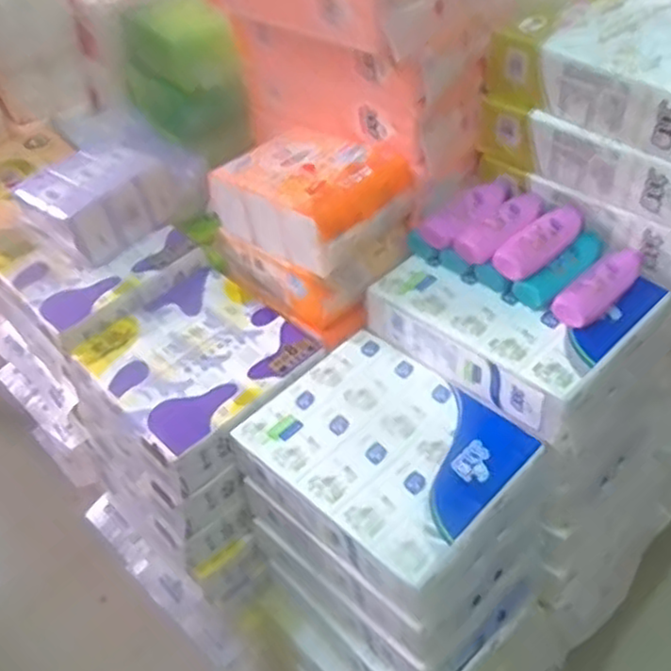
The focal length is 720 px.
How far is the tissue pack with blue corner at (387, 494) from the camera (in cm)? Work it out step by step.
Edge pixels: (244, 421), (458, 599)
Real size ≈ 37.5 cm
Apparent size = √((458 − 244)² + (599 − 421)²) = 278 px
Distance = focal length × real size / apparent size = 720 × 37.5 / 278 = 97.1 cm
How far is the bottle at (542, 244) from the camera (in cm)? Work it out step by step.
Edge pixels: (499, 272), (581, 214)
Real size ≈ 13.9 cm
Apparent size = √((581 − 499)² + (272 − 214)²) = 100 px
Distance = focal length × real size / apparent size = 720 × 13.9 / 100 = 100.1 cm
